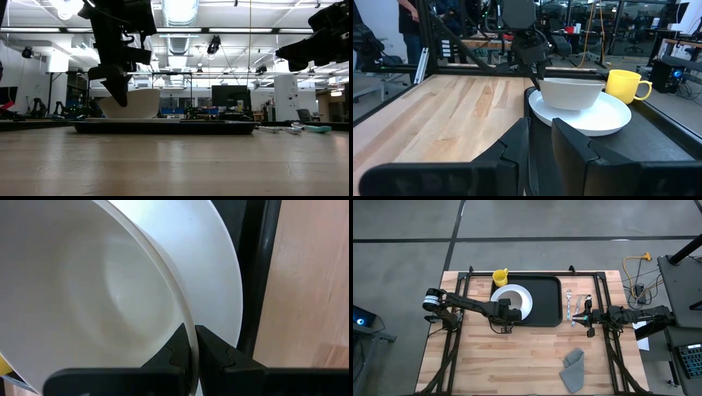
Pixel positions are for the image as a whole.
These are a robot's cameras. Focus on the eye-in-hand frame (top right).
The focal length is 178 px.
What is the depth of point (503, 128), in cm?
39.3
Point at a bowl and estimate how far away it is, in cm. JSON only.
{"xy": [568, 92], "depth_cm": 37.8}
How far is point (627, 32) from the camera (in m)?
4.00
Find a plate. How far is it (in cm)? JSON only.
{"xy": [598, 116], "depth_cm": 44.6}
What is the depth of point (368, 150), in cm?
31.4
